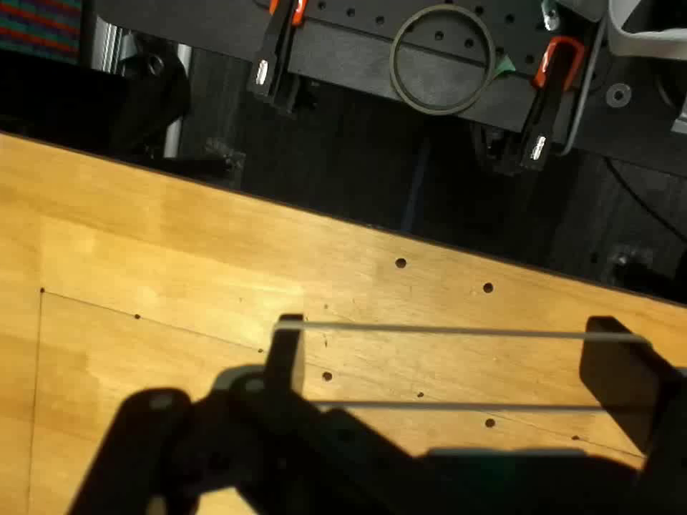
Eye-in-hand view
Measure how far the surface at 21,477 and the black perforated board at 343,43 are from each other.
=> Approximately 0.541 m.
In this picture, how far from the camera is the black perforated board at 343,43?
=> Approximately 0.425 m.
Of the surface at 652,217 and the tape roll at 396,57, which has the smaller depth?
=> The tape roll at 396,57.
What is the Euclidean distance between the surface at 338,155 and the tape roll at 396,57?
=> Approximately 0.747 m.
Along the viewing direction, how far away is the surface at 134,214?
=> Approximately 0.465 m.
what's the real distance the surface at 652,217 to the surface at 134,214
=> Approximately 1.030 m.
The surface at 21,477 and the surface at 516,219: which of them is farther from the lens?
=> The surface at 516,219.
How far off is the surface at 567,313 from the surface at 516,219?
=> Approximately 0.737 m.
